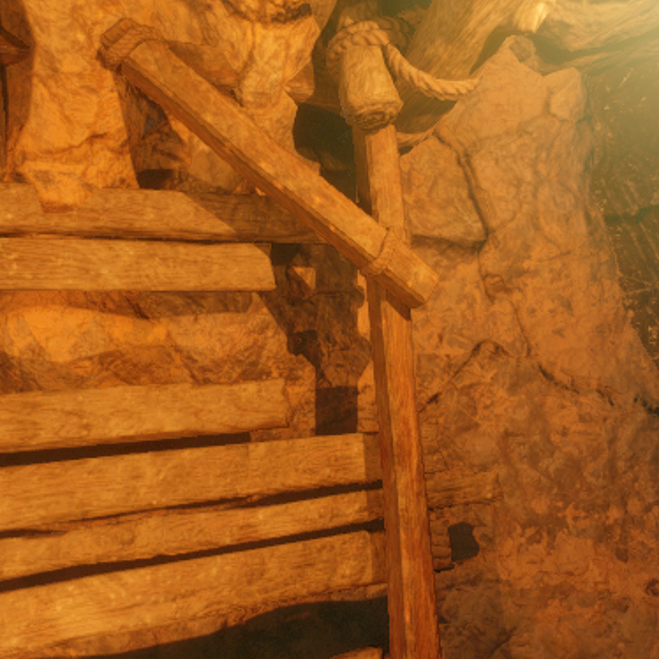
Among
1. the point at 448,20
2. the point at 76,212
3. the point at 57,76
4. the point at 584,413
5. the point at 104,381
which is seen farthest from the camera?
the point at 584,413

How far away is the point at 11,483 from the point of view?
2483 mm

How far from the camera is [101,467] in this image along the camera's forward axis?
2.60 m

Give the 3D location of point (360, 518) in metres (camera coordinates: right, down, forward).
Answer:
(0.16, 0.95, 2.93)

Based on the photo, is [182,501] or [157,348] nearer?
[182,501]

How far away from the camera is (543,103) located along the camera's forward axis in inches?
142

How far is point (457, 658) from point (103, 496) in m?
2.33

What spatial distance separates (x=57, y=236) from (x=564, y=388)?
10.7ft

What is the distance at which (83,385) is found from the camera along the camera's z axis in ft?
9.42

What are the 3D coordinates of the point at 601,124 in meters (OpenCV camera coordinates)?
(2.06, -1.55, 4.08)

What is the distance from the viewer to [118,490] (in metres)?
2.60

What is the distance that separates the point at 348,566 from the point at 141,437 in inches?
46.5

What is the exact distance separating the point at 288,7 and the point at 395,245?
4.10 ft

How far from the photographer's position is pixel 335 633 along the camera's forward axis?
137 inches

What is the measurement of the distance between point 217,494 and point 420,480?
3.17 feet

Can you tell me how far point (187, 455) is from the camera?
2.71 metres

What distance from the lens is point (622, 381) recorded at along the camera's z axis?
3909 mm

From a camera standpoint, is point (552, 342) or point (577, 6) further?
point (552, 342)

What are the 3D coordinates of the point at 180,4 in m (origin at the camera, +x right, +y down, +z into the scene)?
(-0.74, -1.62, 2.74)

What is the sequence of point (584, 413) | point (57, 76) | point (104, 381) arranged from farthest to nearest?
point (584, 413) → point (104, 381) → point (57, 76)

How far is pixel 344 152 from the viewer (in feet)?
11.5

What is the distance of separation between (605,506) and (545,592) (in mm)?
686

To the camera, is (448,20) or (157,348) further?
(157,348)
